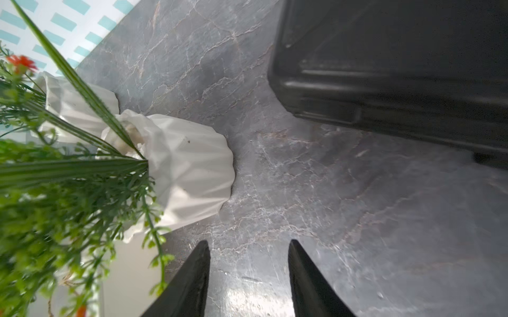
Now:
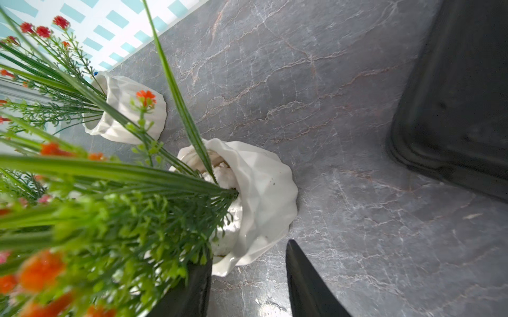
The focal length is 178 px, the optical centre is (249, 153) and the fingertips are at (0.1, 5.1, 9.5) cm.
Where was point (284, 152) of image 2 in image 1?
[218, 127]
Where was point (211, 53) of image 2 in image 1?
[152, 44]
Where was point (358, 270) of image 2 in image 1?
[282, 222]
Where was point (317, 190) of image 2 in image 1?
[246, 156]
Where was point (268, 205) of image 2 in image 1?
[181, 160]
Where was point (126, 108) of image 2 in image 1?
[70, 107]
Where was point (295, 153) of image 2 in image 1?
[227, 126]
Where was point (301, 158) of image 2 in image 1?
[232, 130]
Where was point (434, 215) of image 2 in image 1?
[334, 159]
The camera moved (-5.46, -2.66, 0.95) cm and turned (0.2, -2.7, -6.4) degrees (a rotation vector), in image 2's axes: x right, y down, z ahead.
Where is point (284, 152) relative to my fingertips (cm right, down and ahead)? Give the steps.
In image 1: (218, 127)
Lens distortion: small
With the camera's turn undone = (218, 127) rotated by (-0.2, 2.7, 6.4) degrees = (230, 125)
Shift in x = 230 − 284 = -54 px
Pixels from centre = 230 − 249 = -19 px
Depth = (focal length × move right − pixels from centre × move ahead) / shift = (178 × (-5.46) − (-19) × 0.95) / (-54) = (-971.88 − (-18.05)) / (-54) = -953.83 / (-54) = 17.7 cm
Right of the camera = (x − centre x) × depth / focal length = (284 − 249) × 17.7 / 178 = 3.5 cm
Down from the camera = (y − centre y) × depth / focal length = (152 − 153) × 17.7 / 178 = -0.1 cm
Offset = (right, down, depth) − fingertips = (3.5, -0.1, 17.7) − (0.1, 5.1, 9.5) = (3.4, -5.2, 8.2) cm
Between the fingers? no
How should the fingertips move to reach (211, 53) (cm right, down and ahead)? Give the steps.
In image 1: (152, 44)
Lens distortion: small
With the camera's turn undone = (152, 44) rotated by (-0.2, 2.7, 6.4) degrees = (175, 38)
Shift in x = 175 − 211 = -36 px
Pixels from centre = 175 − 249 = -74 px
Depth = (focal length × move right − pixels from centre × move ahead) / shift = (178 × (-5.46) − (-74) × 0.95) / (-36) = (-971.88 − (-70.3)) / (-36) = -901.58 / (-36) = 25.0 cm
Right of the camera ≈ -5.5 cm
Down from the camera ≈ -13.1 cm
Offset = (right, down, depth) − fingertips = (-5.5, -13.1, 25.0) − (0.1, 5.1, 9.5) = (-5.6, -18.2, 15.5) cm
Between the fingers? no
